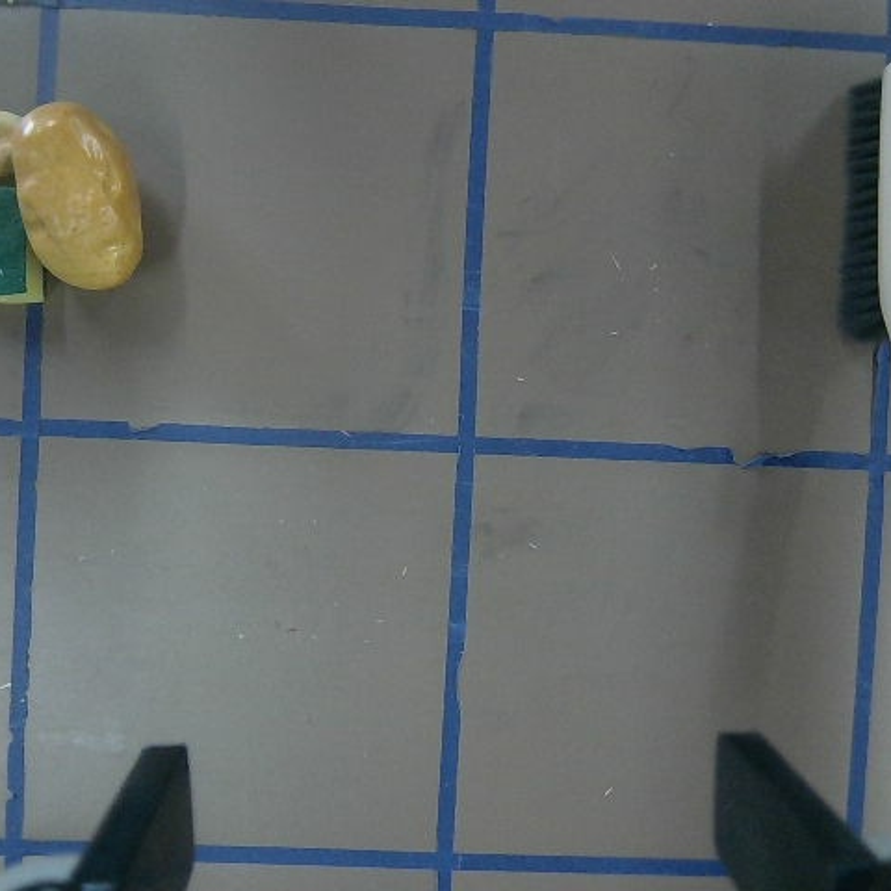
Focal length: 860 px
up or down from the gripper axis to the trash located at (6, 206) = up
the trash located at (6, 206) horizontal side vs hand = left
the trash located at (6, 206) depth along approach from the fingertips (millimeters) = 306
